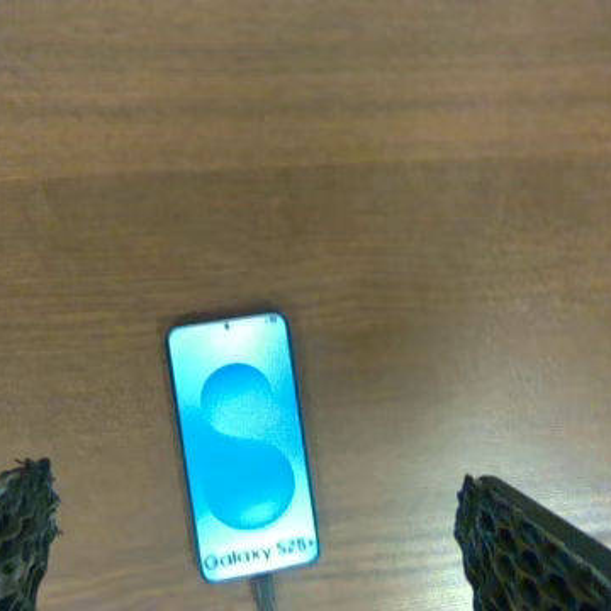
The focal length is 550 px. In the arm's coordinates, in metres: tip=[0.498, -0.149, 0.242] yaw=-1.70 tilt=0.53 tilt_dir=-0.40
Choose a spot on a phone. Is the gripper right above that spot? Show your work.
Phone: at (233, 365)
Going straight down, the gripper lands at: (199, 384)
Offset right in the image ≈ 0.020 m
Offset up in the image ≈ 0.012 m
Image right, in the arm's axes = (cos(yaw), sin(yaw)) = (cos(-1.70), sin(-1.70)) = (-0.129, -0.992)
Image up, in the arm's axes = (-sin(yaw), cos(yaw)) = (0.992, -0.129)
Move = offset right × image right + offset up × image up = 0.020 × (-0.129, -0.992) + 0.012 × (0.992, -0.129) = (0.009, -0.021) m
New position = tip + move = (0.498, -0.149) + (0.009, -0.021) = (0.507, -0.170) m
Length of the move = √(0.009² + (-0.021)²) = 0.023 m
Lined up (within 0.02 m)? 0.023 ≥ 0.02, so no
